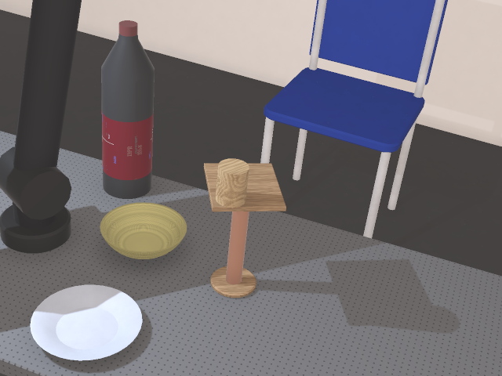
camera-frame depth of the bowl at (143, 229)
49.5 inches.

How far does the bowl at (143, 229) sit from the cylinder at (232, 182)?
Straight line: 12.4 inches.

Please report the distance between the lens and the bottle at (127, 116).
49.2 inches or so.

